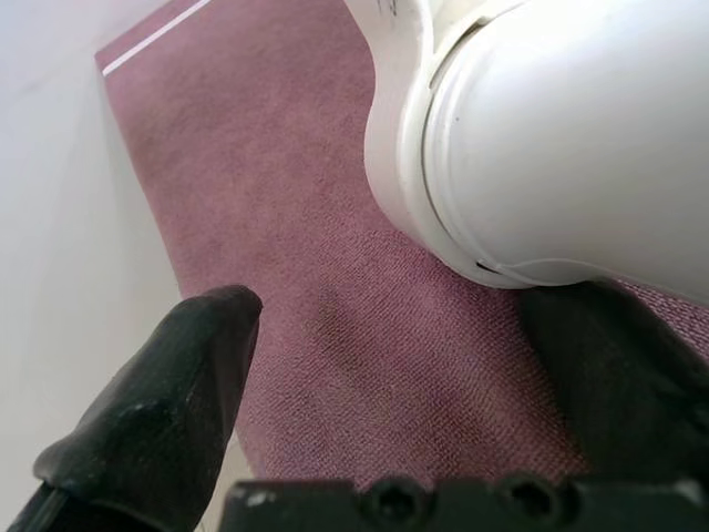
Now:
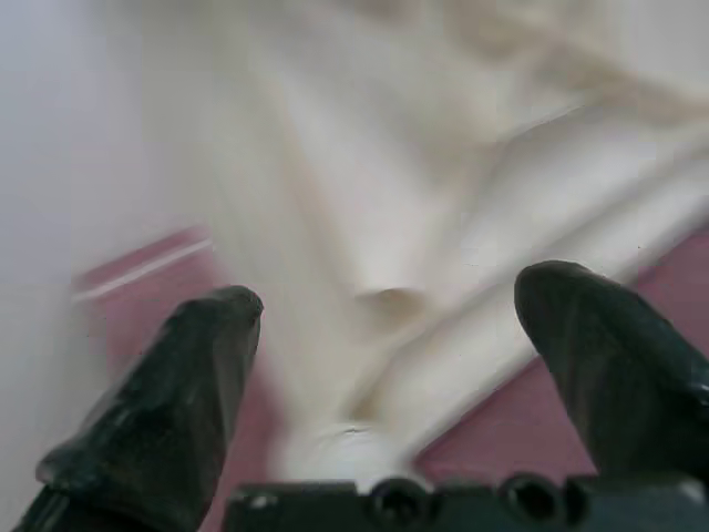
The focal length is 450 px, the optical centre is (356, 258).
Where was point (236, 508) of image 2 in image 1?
on the gripper
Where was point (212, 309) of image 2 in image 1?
on the gripper
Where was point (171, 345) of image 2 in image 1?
on the gripper
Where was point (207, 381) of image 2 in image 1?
on the gripper
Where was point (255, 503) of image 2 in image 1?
on the gripper
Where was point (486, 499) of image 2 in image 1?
on the gripper
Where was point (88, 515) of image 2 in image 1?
on the gripper
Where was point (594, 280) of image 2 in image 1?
on the gripper
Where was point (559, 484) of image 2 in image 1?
on the gripper
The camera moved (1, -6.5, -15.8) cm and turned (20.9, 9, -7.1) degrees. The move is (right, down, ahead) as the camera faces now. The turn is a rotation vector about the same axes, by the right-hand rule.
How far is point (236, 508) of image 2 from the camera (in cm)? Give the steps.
In image 1: it moves with the camera, so can't triangulate
Depth ≈ 5.0 cm
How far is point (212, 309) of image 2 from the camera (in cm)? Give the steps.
In image 1: it moves with the camera, so can't triangulate
Depth ≈ 8.0 cm
